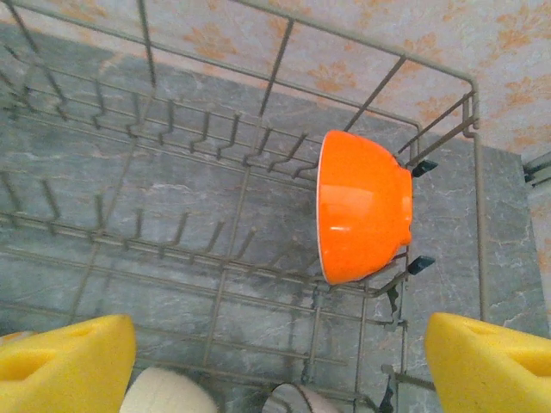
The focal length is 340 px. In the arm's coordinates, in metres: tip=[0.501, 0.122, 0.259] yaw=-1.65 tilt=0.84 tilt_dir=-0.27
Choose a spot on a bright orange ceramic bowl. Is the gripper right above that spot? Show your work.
Bright orange ceramic bowl: at (364, 188)
Spot straight below the gripper: (225, 333)
Offset right in the picture ≈ 0.072 m
Offset up in the picture ≈ 0.086 m
Picture right, in the arm's axes = (cos(yaw), sin(yaw)) = (cos(-1.65), sin(-1.65)) = (-0.079, -0.997)
Picture up, in the arm's axes = (-sin(yaw), cos(yaw)) = (0.997, -0.079)
Move = offset right * picture right + offset up * picture up = 0.072 * (-0.079, -0.997) + 0.086 * (0.997, -0.079) = (0.080, -0.079) m
Goal = tip + move = (0.501, 0.122) + (0.080, -0.079) = (0.581, 0.043) m
Length of the move = sqrt(0.080^2 + (-0.079)^2) = 0.112 m
Lined up (within 0.02 m)? 0.112 >= 0.02, so no
